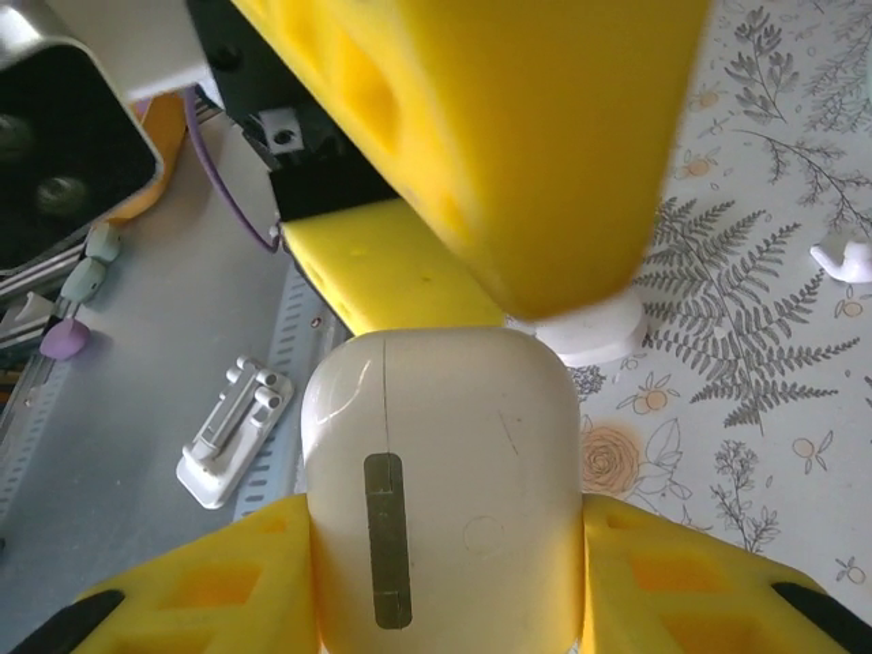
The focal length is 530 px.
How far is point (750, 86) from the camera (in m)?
0.34
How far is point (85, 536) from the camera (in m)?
0.46
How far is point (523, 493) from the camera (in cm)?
7.7
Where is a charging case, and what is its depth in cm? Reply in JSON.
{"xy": [450, 409], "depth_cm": 7.7}
